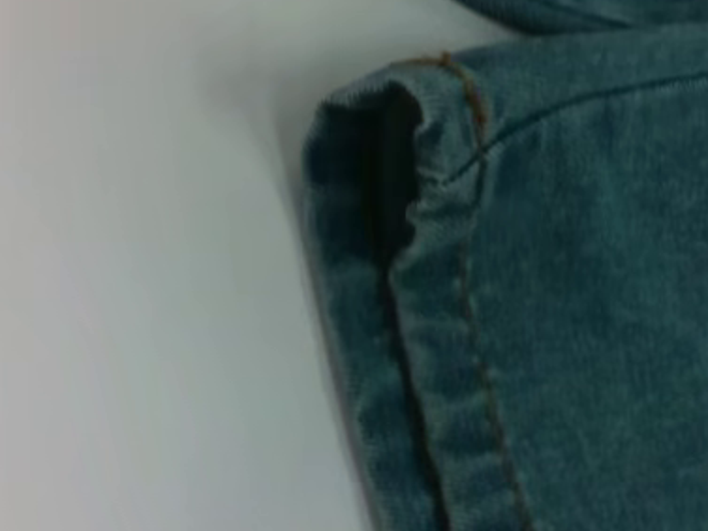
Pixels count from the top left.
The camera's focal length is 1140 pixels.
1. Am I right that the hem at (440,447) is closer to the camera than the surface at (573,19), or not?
yes
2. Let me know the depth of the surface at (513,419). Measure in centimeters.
20.7 centimeters
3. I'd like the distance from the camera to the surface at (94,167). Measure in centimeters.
18.2 centimeters
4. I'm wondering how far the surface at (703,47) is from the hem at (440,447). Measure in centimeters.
10.5 centimeters
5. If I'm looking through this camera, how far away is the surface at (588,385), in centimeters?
21.9 centimeters
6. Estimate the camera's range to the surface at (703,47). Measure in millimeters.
239 millimeters
